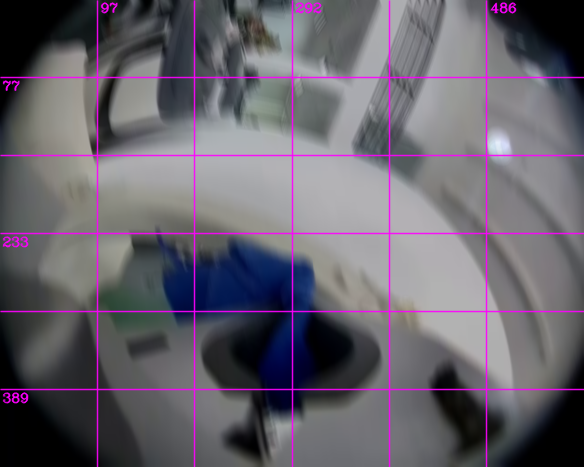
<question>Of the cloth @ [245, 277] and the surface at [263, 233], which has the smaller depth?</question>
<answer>In the depth comparison of the cloth @ [245, 277] and the surface at [263, 233], the closer one is the cloth @ [245, 277].</answer>
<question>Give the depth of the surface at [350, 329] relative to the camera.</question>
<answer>The camera is separated from the surface at [350, 329] by 63 millimeters.</answer>
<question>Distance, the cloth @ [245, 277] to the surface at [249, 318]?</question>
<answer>The distance of the cloth @ [245, 277] from the surface at [249, 318] is about 36 millimeters.</answer>
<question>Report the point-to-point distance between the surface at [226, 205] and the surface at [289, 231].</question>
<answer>The surface at [226, 205] and the surface at [289, 231] sit about 88 millimeters from each other.</answer>
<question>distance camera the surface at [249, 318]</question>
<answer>Relative to the camera, the surface at [249, 318] sits at a depth of 75 millimeters.</answer>
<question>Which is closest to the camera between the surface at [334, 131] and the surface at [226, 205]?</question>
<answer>Of the two, the surface at [334, 131] and the surface at [226, 205], the one nearest the camera is the surface at [226, 205].</answer>
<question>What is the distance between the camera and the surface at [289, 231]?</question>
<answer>The distance between the lens and the surface at [289, 231] is 165 millimeters.</answer>
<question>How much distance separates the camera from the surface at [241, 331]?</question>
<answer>The z-distance from the camera to the surface at [241, 331] is 61 millimeters.</answer>
